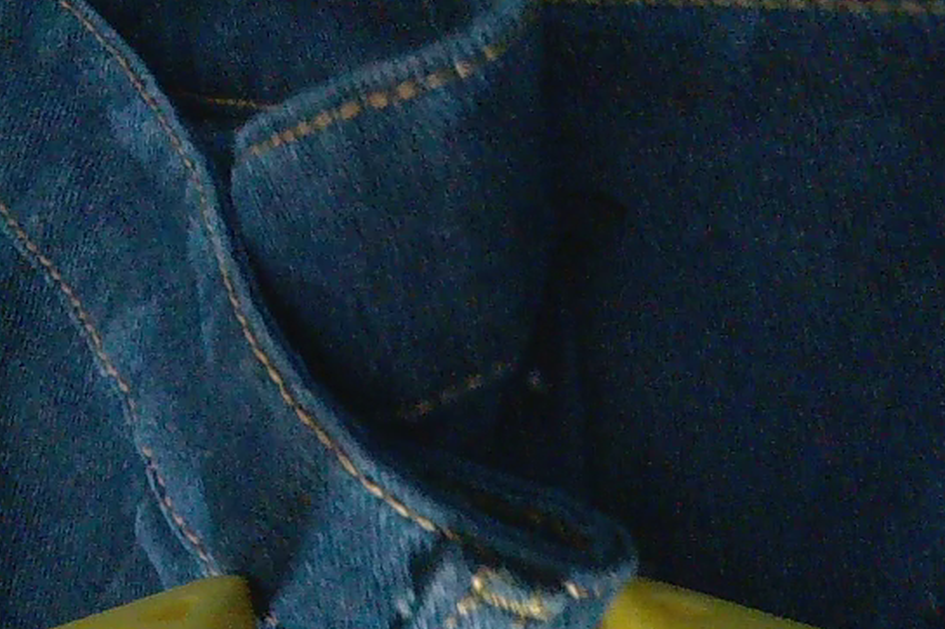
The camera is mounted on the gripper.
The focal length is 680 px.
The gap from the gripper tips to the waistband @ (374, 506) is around 0.024 m.
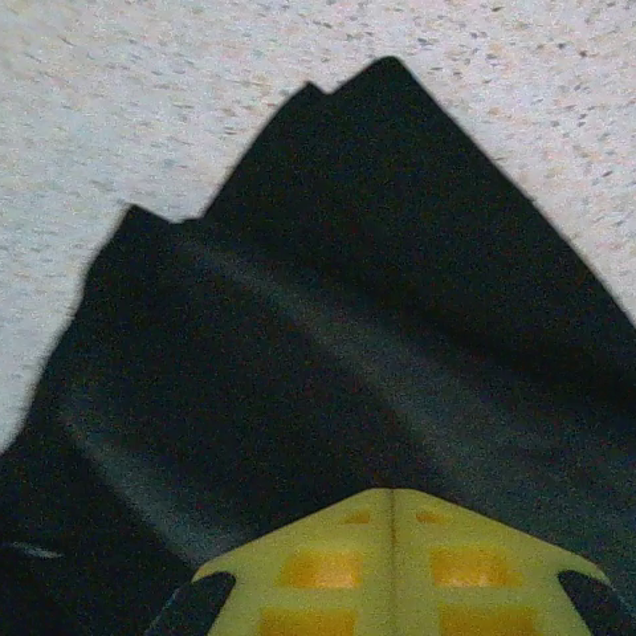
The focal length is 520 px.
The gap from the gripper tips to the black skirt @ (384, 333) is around 0.065 m.
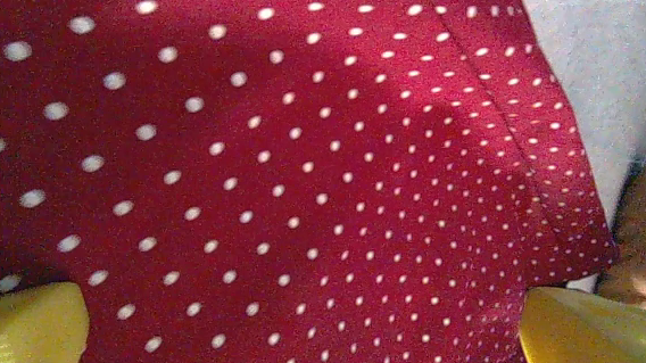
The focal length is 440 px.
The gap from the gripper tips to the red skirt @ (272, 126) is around 0.050 m.
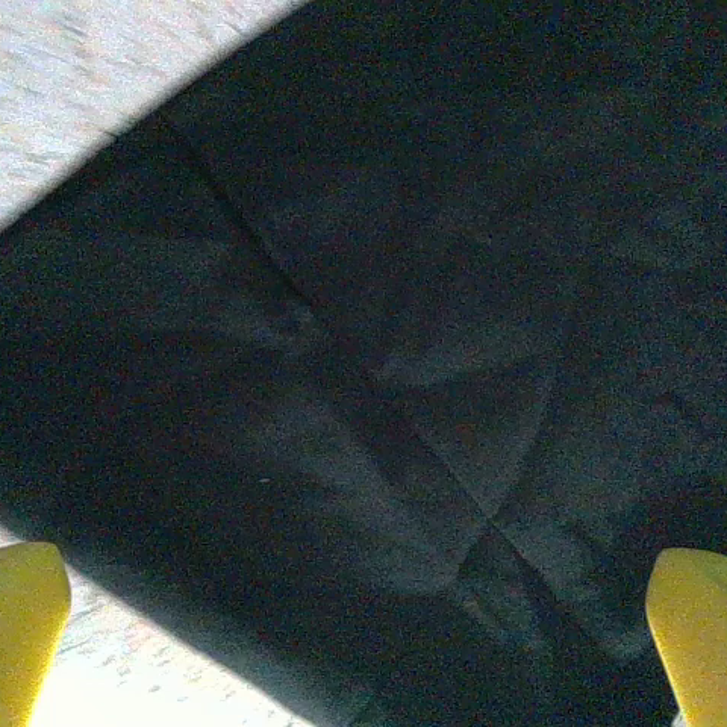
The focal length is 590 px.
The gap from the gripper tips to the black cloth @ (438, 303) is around 0.152 m.
